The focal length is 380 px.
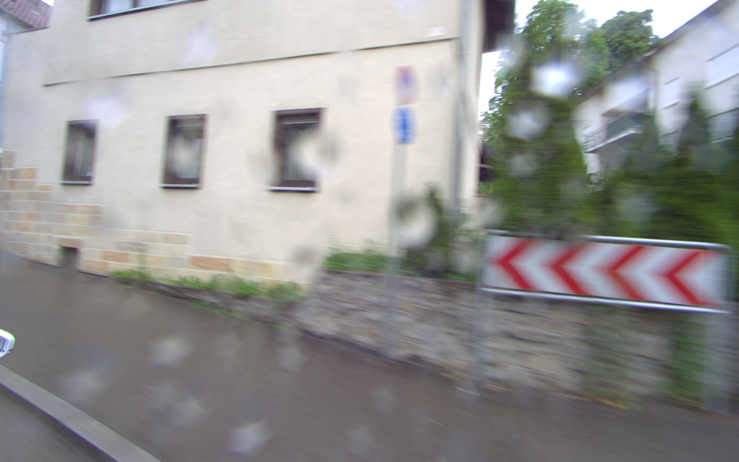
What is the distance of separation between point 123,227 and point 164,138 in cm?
175

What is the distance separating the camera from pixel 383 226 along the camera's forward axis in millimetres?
5392

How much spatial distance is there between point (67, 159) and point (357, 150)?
6.28 m

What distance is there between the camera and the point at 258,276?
19.7 ft

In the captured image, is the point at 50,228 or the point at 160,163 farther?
the point at 50,228

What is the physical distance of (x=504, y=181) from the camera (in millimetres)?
4110

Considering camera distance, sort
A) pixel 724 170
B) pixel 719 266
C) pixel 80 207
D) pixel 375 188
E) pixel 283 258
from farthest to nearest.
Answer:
1. pixel 80 207
2. pixel 283 258
3. pixel 375 188
4. pixel 724 170
5. pixel 719 266

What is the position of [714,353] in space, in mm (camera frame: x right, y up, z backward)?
(3300, -1038, -3653)

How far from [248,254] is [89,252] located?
3611 millimetres

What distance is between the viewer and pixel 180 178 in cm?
702

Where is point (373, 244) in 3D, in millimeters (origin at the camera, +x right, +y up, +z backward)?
(35, -48, -5443)

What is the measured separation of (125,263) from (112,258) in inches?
14.9

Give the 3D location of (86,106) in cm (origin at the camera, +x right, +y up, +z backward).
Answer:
(-563, 257, -750)

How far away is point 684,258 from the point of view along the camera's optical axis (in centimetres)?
351

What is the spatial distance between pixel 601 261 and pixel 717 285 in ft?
3.27

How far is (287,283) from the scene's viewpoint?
580cm

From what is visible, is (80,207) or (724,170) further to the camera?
(80,207)

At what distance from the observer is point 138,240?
686cm

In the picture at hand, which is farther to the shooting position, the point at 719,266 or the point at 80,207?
the point at 80,207

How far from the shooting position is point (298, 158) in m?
6.89

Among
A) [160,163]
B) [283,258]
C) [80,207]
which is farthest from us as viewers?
[80,207]

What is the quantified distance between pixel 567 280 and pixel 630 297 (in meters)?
0.57

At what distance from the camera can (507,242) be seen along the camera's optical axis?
3.80 m
